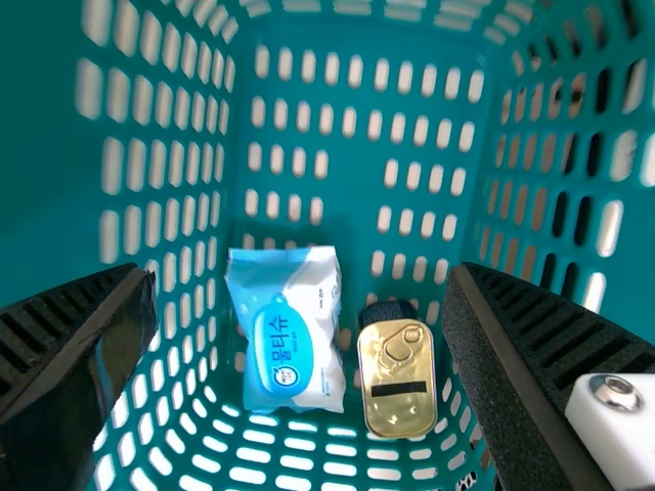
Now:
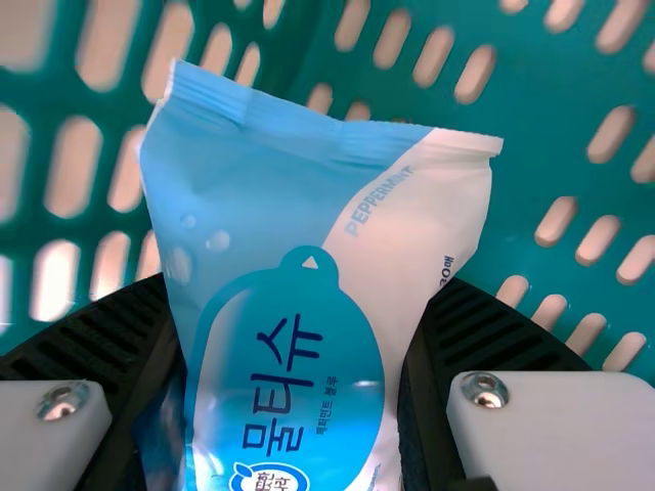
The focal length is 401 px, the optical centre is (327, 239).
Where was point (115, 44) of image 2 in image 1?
[173, 224]
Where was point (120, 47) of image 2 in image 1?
[174, 224]
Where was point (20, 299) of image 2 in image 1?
[162, 330]
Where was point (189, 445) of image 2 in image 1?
[247, 357]
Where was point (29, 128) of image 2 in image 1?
[157, 264]
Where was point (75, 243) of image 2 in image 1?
[173, 303]
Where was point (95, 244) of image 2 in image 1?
[179, 301]
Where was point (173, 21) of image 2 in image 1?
[186, 205]
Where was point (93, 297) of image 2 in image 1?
[182, 326]
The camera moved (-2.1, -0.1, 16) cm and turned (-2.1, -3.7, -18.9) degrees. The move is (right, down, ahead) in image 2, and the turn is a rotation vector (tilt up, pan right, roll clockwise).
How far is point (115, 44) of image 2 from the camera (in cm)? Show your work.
Match in image 1: (173, 224)
Lens distortion: small
Corrected for the turn = (173, 224) rotated by (2.1, 3.7, 18.9) degrees = (216, 166)
Disparity in y = 166 − 44 = 122 px
Pixels from centre = 166 − 239 = -73 px
Depth = (focal length × move down − pixels from centre × move ahead) / disparity = (401 × (-0.1) − (-73) × 16) / 122 = (-40.1 − (-1168)) / 122 = 1127.9 / 122 = 9.2 cm
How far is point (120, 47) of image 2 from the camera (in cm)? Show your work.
Match in image 1: (174, 224)
Lens distortion: small
Corrected for the turn = (174, 224) rotated by (2.1, 3.7, 18.9) degrees = (217, 166)
Disparity in y = 166 − 47 = 119 px
Pixels from centre = 166 − 239 = -73 px
Depth = (focal length × move down − pixels from centre × move ahead) / disparity = (401 × (-0.1) − (-73) × 16) / 119 = (-40.1 − (-1168)) / 119 = 1127.9 / 119 = 9.5 cm
